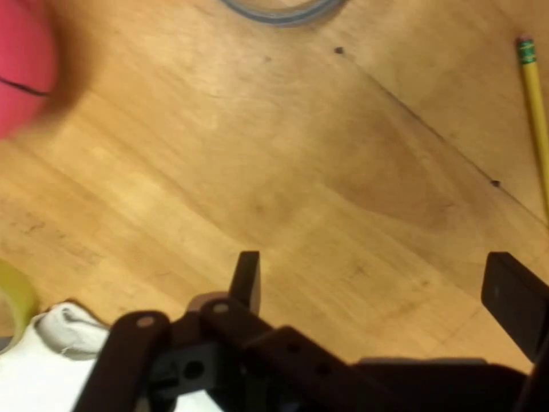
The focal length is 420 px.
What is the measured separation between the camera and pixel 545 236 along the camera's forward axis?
0.298m

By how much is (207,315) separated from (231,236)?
21.3 cm

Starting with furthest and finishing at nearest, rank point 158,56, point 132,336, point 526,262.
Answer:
point 526,262, point 158,56, point 132,336

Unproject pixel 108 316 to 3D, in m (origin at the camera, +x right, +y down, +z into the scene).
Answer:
(-0.140, 0.093, 0.362)

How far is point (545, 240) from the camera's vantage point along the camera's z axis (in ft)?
0.979

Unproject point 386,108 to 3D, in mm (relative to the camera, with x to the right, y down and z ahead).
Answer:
(76, -66, 280)

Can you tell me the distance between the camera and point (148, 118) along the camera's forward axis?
0.300 metres

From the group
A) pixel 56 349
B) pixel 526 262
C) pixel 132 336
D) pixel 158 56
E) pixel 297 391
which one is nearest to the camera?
pixel 297 391

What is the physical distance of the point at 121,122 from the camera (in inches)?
11.96

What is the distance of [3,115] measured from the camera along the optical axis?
0.246 metres

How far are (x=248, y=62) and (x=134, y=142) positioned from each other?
0.101 metres

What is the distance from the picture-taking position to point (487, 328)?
0.328 meters

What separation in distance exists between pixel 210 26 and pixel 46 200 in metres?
0.183

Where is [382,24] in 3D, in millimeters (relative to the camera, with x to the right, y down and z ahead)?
(68, -115, 263)

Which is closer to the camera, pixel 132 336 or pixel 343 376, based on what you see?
pixel 343 376

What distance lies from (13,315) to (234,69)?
0.258 meters

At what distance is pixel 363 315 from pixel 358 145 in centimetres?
13.9

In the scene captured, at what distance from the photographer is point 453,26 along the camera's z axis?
258 millimetres

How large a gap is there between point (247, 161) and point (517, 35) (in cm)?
19.3

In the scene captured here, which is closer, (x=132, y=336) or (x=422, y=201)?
(x=132, y=336)

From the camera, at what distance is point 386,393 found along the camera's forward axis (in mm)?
74

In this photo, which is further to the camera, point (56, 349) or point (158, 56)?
point (56, 349)

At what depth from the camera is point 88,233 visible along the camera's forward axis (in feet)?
1.106
